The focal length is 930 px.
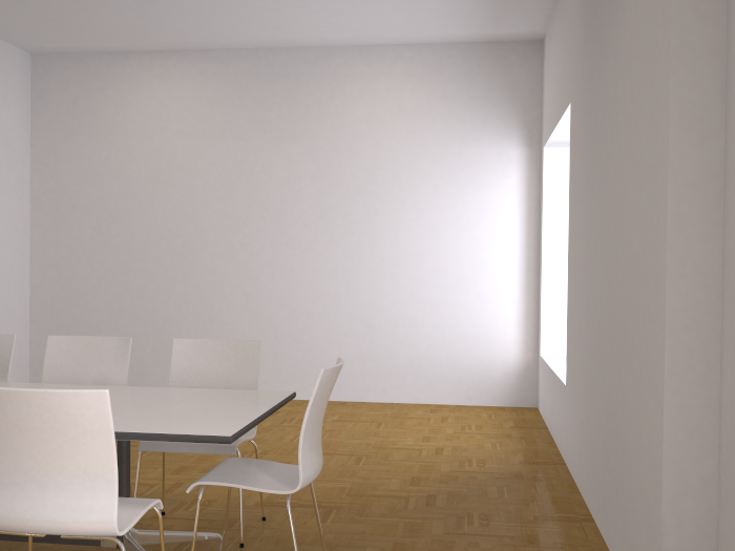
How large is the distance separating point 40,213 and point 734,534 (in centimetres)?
807

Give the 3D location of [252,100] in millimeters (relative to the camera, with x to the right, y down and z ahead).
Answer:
(-1149, -1749, 9267)

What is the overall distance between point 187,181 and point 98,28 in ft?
5.57

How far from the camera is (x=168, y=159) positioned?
30.7 ft

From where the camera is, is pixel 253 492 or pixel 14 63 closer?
pixel 253 492

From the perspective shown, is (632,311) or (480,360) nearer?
(632,311)

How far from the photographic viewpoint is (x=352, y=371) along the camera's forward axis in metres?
9.17

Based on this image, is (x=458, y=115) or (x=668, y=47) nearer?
(x=668, y=47)

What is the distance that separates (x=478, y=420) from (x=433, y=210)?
84.1 inches

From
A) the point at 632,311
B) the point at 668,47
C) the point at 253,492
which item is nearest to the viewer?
the point at 668,47

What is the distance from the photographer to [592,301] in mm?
5128

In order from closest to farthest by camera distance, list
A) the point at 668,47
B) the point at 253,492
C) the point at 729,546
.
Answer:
the point at 729,546 < the point at 668,47 < the point at 253,492

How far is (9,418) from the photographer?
2.81m

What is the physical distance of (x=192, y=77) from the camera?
30.6ft

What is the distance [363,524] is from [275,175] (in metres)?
5.12

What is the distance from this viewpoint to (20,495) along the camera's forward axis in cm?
287

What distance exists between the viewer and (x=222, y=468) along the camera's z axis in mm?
3772

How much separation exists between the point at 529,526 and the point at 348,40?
557 cm

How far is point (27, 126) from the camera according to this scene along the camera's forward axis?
9467 mm

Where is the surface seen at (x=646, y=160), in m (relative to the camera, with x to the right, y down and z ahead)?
(1.07, -0.44, 3.64)

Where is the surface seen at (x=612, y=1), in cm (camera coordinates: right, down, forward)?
(118, -132, 458)

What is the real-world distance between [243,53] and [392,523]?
5.86m

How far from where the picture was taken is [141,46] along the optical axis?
9207 millimetres
